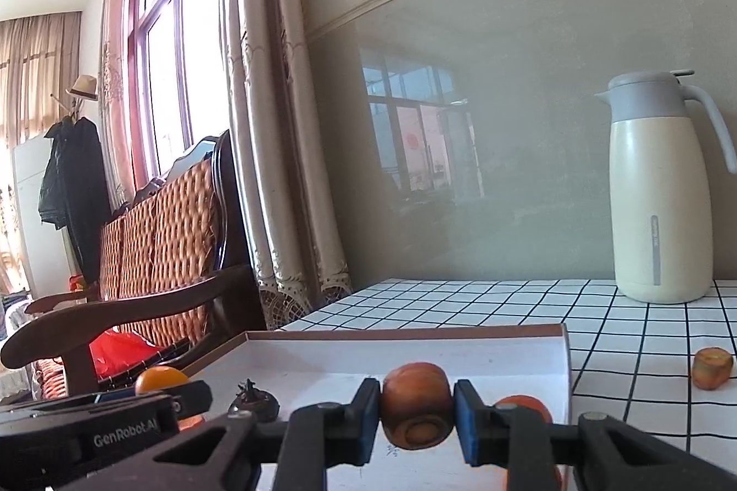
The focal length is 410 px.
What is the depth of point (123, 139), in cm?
147.6
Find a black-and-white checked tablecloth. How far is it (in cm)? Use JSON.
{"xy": [675, 413], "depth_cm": 22.9}
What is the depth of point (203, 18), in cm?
109.5
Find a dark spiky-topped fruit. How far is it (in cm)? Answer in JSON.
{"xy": [256, 398], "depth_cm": 29.9}
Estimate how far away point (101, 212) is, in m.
1.648
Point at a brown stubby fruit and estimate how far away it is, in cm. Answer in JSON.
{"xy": [417, 405], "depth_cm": 12.2}
